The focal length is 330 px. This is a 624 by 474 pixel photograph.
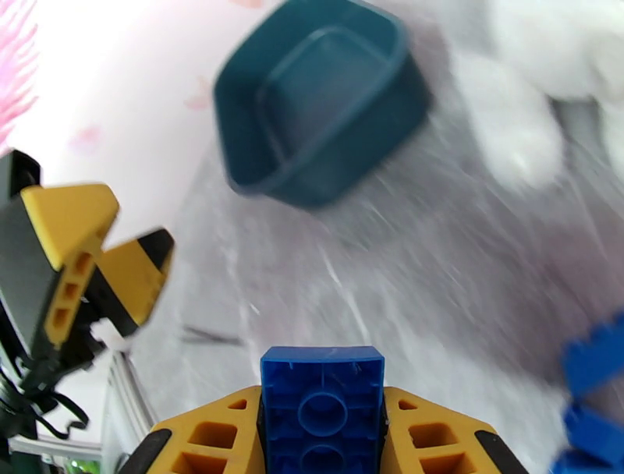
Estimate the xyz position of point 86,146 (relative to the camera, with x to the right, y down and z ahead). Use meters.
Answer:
(-0.339, -0.135, 0.368)

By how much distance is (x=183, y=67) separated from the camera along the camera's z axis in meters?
0.42

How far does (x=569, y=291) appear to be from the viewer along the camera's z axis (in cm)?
12.7

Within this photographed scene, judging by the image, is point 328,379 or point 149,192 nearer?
point 328,379

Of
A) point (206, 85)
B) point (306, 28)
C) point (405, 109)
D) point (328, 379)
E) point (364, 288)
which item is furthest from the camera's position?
point (206, 85)

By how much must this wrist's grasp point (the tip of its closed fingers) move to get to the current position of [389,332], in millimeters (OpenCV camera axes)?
(39, 6, 97)

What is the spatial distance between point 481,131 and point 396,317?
0.12 metres

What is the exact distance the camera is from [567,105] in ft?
0.47

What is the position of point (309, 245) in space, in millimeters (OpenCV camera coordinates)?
(-8, 5, 248)

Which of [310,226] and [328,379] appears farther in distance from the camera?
[310,226]

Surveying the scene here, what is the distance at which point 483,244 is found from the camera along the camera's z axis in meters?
0.17

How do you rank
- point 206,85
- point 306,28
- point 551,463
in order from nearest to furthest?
1. point 551,463
2. point 306,28
3. point 206,85

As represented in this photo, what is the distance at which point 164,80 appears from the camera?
0.41 m

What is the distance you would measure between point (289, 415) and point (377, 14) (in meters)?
0.23

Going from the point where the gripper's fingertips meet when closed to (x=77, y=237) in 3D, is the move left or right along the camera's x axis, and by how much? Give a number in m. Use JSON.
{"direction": "left", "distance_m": 0.085}

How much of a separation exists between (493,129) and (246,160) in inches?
7.37

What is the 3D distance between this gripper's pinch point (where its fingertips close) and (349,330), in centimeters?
11.6

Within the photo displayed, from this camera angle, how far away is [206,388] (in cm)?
27.9

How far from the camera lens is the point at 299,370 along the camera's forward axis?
7.1 centimetres

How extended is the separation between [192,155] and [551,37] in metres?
0.51

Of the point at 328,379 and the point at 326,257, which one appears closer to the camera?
the point at 328,379

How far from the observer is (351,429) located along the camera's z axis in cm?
6.8

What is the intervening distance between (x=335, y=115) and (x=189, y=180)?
32.1cm

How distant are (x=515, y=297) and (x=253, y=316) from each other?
0.20m

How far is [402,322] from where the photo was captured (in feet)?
0.60

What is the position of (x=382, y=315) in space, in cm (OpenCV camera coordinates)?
(3.8, 4.6, 19.4)

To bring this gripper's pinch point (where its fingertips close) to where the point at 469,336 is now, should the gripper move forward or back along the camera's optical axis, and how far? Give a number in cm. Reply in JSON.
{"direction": "forward", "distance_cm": 6.6}
